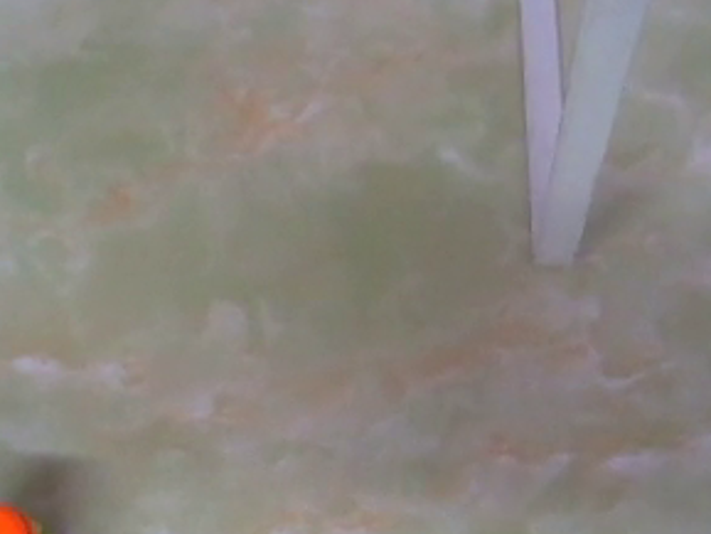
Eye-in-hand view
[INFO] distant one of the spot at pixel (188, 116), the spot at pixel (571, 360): spot at pixel (188, 116)
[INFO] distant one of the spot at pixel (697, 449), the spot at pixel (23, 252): spot at pixel (23, 252)
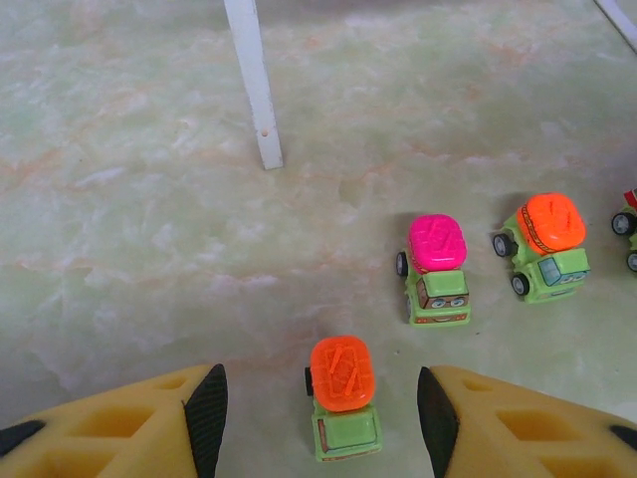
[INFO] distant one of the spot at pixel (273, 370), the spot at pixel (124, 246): spot at pixel (124, 246)
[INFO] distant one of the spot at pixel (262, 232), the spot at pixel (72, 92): spot at pixel (72, 92)
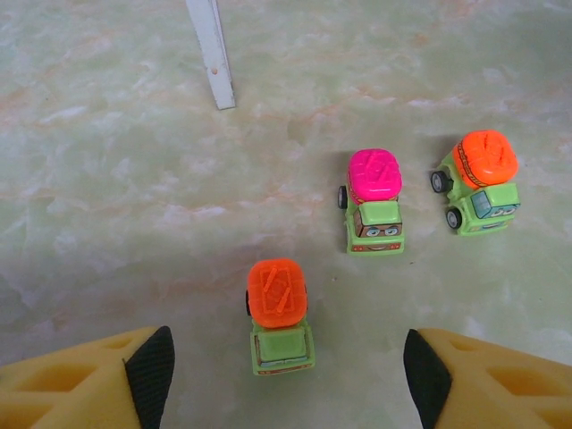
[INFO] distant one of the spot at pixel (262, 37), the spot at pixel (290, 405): spot at pixel (262, 37)
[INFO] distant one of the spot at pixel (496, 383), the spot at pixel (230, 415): spot at pixel (230, 415)
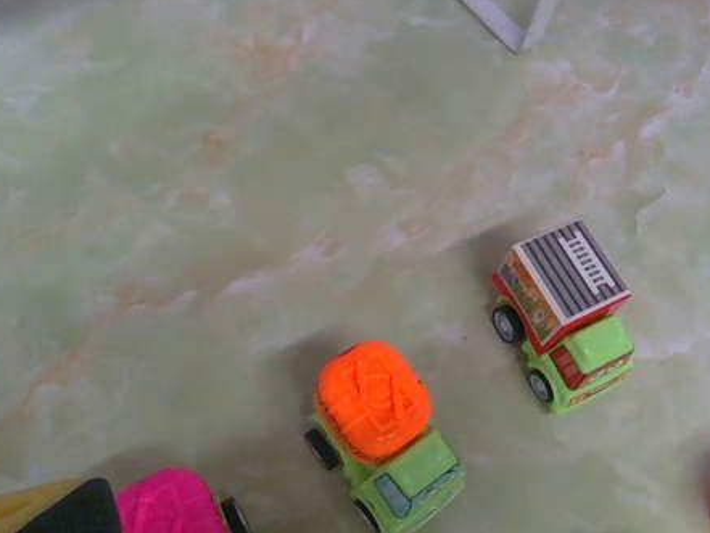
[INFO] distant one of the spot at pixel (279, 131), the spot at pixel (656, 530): spot at pixel (279, 131)
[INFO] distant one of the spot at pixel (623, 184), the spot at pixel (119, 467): spot at pixel (623, 184)
